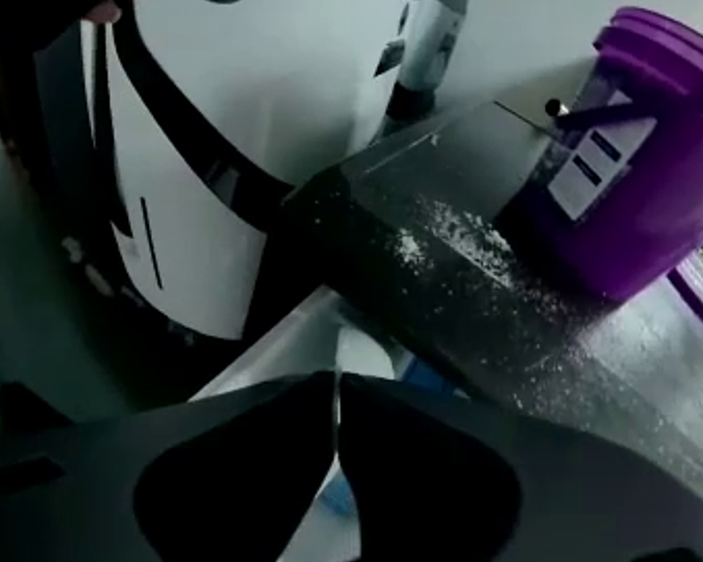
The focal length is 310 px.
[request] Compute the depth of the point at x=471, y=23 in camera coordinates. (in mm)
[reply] 995
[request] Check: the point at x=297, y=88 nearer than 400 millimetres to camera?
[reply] yep
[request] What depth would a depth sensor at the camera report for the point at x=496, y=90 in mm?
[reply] 1133
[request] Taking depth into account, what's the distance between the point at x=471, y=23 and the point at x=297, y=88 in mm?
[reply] 1228
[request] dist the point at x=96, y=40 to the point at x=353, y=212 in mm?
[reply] 438
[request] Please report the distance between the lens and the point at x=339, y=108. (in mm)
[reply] 374
